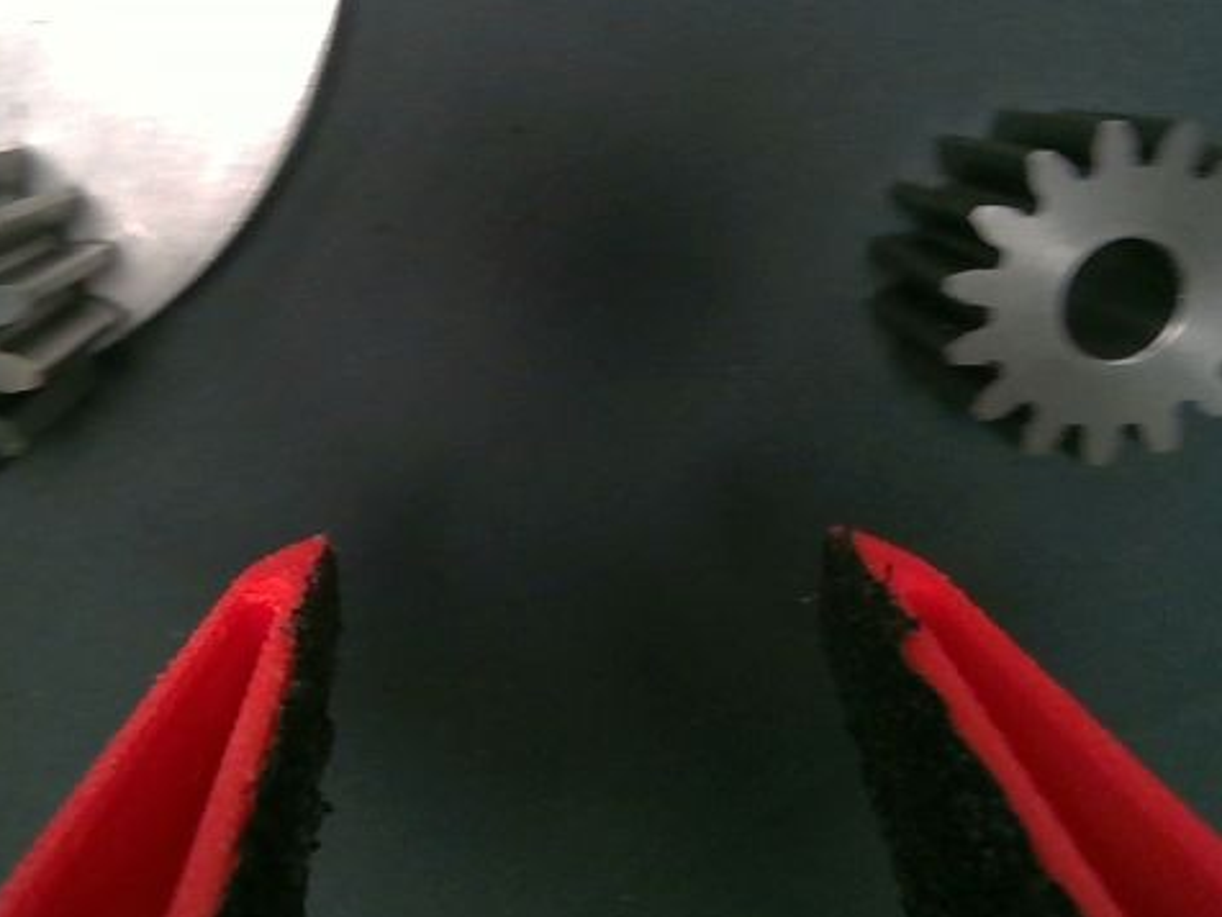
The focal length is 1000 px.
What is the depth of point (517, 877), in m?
0.165
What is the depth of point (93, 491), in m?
0.148
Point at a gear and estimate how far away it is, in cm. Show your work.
Location: (1138, 294)
Opposite edges: (1076, 431), (1102, 116)
Apparent span = √((1102 - 1076)² + (431 - 116)²) = 316 px
Actual span ≈ 3.8 cm
Depth = focal length × actual span / apparent span = 1000 × 3.8 / 316 = 12.0 cm
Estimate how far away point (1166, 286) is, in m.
0.120
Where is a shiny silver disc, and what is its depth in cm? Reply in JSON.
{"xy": [134, 29], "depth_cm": 12.7}
